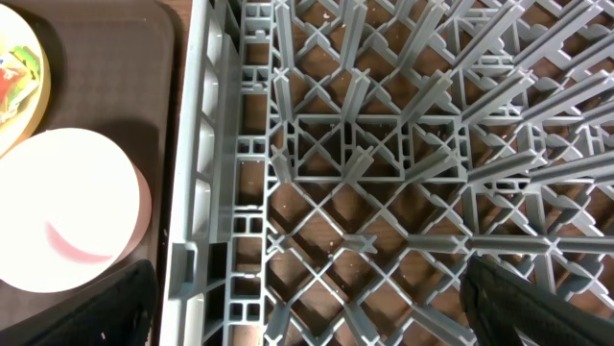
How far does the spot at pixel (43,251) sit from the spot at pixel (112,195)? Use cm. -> 6.4 cm
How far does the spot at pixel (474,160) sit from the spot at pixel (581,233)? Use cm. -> 10.2 cm
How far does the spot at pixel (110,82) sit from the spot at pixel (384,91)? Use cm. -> 25.6 cm
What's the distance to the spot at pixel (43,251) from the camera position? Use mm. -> 246 mm
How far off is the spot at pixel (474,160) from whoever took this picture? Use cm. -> 27.4 cm
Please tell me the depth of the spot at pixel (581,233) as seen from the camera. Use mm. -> 256 mm
